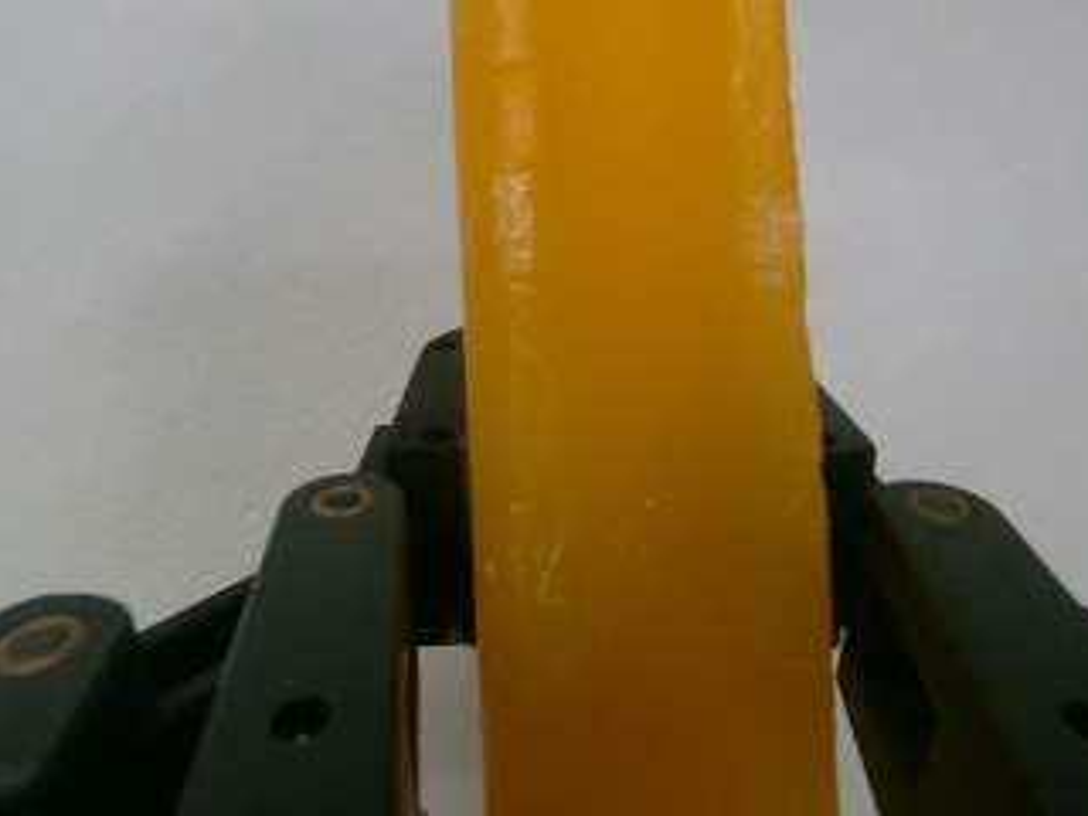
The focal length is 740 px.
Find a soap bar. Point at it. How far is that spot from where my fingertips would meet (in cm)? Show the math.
Where the fingertips would meet: pixel (583, 376), depth: about 10.8 cm
Soap bar: pixel (647, 501), depth: about 7.2 cm
Forward = object depth - fingertip depth = 7.2 - 10.8 = -3.6 cm
Right of the fingertips: about 0.5 cm
Down from the fingertips: about 1.4 cm
Distance = sqrt(forward^2 + right^2 + down^2) = sqrt((-3.6)^2 + 0.5^2 + 1.4^2) = 3.9 cm
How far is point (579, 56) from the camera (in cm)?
7.5
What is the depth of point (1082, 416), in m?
0.165
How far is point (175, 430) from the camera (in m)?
0.154
